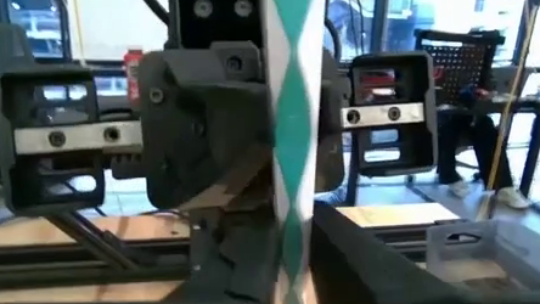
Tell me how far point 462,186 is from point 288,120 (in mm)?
3340

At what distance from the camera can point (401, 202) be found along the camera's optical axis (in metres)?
2.79

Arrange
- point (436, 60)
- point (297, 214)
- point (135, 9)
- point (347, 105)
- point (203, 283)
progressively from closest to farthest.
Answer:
point (203, 283) < point (297, 214) < point (347, 105) < point (436, 60) < point (135, 9)

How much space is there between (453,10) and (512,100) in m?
1.57

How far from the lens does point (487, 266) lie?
0.52m

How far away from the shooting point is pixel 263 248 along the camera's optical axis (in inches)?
2.96

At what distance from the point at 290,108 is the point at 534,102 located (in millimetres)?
2792

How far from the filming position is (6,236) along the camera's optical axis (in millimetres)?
536

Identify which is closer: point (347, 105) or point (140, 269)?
point (347, 105)

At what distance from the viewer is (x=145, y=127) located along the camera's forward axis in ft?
0.46

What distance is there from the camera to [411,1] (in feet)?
11.32

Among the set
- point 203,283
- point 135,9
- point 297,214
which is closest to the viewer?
point 203,283

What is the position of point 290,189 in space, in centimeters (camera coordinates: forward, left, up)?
(8.6, -0.4, -0.8)

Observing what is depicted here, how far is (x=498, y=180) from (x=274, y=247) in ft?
10.36

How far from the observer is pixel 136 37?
275.4cm

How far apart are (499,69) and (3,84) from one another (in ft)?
8.82

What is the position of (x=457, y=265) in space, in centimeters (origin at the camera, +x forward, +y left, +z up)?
(50.5, -23.8, -14.4)

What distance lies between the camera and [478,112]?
2252 millimetres

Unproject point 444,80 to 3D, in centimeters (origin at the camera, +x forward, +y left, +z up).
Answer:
(214.5, -93.8, 38.4)

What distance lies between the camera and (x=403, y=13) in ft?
11.38

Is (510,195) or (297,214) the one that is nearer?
(297,214)

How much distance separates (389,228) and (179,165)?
542 millimetres

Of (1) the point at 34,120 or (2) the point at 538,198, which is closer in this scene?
(1) the point at 34,120
